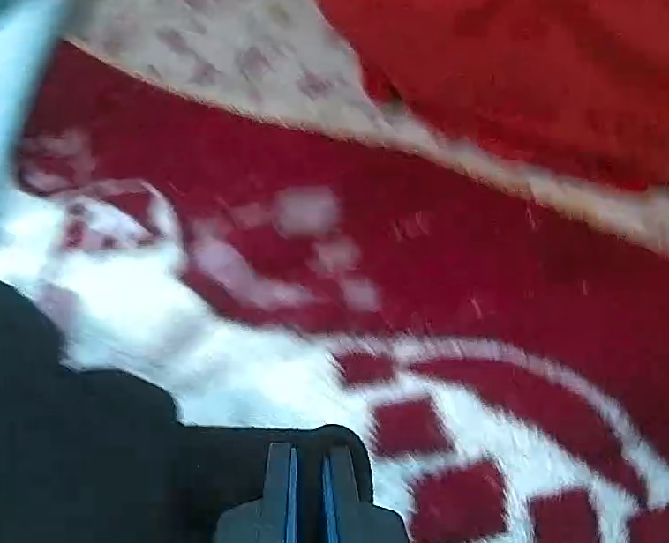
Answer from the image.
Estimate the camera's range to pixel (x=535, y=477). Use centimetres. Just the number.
14.7
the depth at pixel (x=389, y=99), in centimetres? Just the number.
39.2
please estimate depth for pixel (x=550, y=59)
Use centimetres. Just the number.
25.1
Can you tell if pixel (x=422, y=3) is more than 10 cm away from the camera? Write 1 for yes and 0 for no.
1
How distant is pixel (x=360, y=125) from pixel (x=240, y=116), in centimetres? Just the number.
8.2
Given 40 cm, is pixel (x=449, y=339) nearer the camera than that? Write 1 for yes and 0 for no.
1
